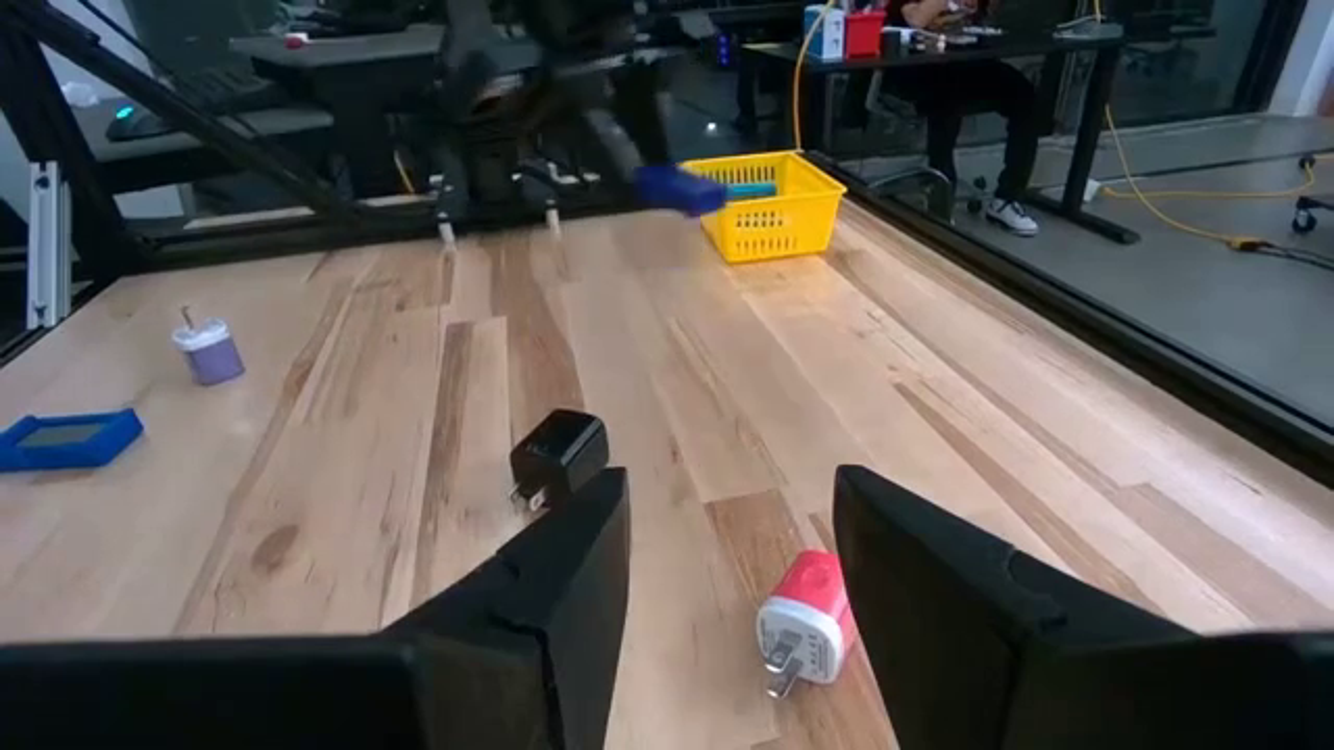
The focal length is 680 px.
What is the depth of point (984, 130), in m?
3.692
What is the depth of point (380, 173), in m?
1.169
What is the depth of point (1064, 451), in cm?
33.9
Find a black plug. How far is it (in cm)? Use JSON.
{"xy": [555, 453], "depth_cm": 31.2}
